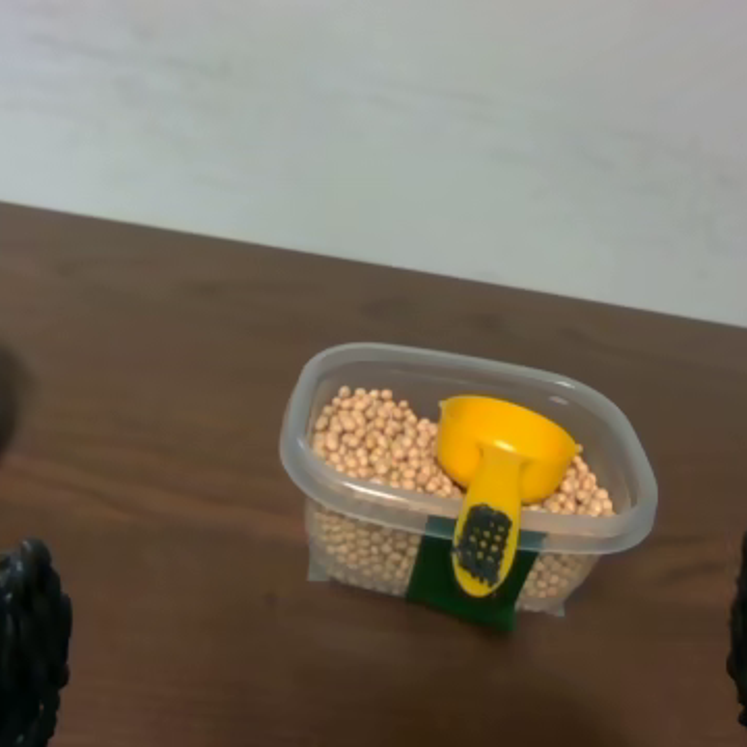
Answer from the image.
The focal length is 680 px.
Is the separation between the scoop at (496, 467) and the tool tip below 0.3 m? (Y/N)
Y

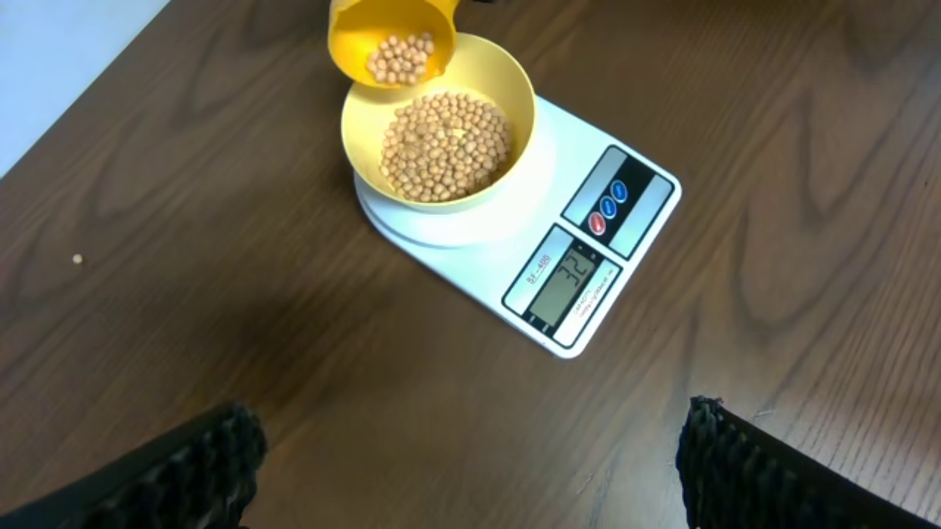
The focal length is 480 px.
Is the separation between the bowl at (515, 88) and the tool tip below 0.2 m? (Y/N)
N

